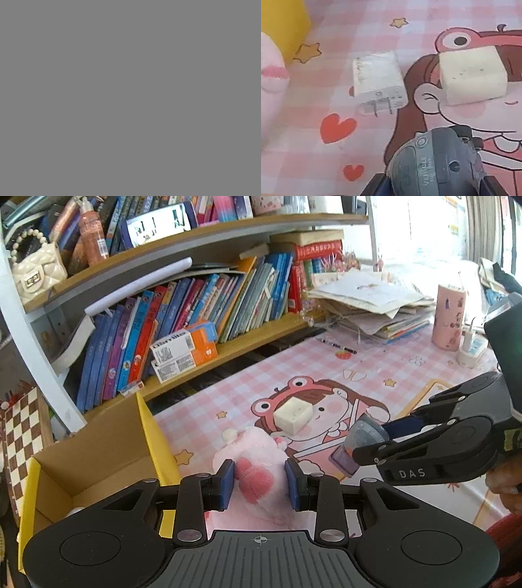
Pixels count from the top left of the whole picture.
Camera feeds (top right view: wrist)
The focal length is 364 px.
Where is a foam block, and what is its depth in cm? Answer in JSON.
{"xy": [472, 75], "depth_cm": 30.1}
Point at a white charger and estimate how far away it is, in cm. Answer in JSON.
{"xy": [378, 82], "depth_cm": 30.8}
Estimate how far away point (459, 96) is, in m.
0.31
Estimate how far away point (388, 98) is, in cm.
31.1
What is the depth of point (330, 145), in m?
0.30
